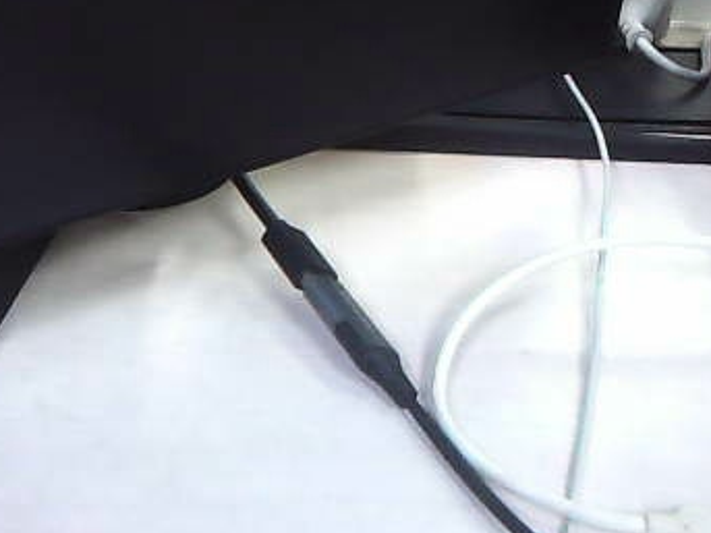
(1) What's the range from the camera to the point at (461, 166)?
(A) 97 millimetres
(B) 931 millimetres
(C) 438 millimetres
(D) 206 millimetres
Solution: (C) 438 millimetres
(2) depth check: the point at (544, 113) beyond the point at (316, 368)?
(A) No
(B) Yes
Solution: (B) Yes
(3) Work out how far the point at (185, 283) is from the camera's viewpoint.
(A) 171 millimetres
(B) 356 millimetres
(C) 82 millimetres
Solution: (B) 356 millimetres
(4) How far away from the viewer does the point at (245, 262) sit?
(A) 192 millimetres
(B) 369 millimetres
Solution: (B) 369 millimetres
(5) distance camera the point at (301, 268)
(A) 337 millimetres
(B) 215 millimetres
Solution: (A) 337 millimetres
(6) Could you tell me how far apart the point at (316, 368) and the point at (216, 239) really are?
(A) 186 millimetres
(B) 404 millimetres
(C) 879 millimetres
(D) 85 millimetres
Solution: (D) 85 millimetres
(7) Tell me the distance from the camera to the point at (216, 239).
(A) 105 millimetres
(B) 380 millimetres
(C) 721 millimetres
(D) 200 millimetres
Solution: (B) 380 millimetres
